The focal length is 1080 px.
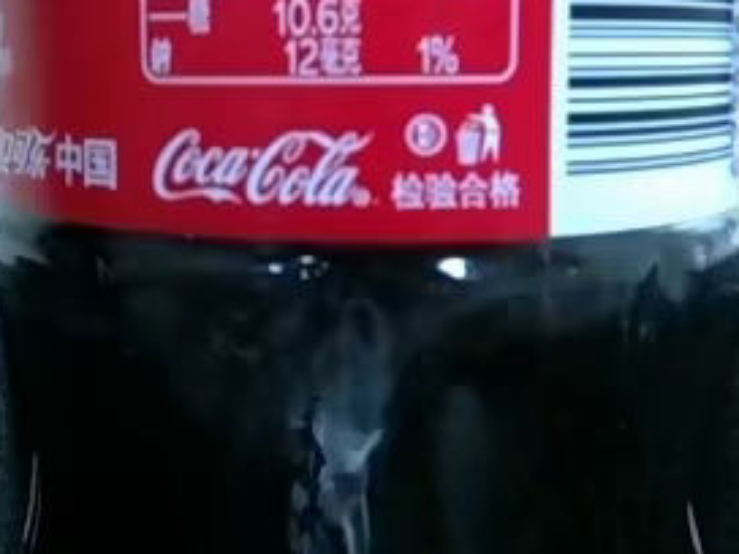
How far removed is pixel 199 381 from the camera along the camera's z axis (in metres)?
0.07

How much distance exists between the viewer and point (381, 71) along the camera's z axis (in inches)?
2.52

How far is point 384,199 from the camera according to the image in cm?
6.6

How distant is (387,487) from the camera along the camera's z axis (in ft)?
0.23

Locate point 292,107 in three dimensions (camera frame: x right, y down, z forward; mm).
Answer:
(-5, -10, 65)

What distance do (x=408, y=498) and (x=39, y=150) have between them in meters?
0.03

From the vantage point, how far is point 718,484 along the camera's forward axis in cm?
8.7

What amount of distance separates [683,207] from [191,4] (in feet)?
0.12

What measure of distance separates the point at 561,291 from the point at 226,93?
0.080 feet

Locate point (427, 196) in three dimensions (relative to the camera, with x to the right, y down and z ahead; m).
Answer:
(0.003, -0.005, 0.066)

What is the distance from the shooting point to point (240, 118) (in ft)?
0.21

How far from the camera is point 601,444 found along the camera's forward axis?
0.244 feet

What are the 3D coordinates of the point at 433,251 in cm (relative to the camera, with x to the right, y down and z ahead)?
(0.4, -0.2, 6.7)

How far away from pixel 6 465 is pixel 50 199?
21mm

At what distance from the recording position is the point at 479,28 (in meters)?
0.07

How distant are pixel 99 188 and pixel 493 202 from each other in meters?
0.03

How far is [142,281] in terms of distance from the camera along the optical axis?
69 mm
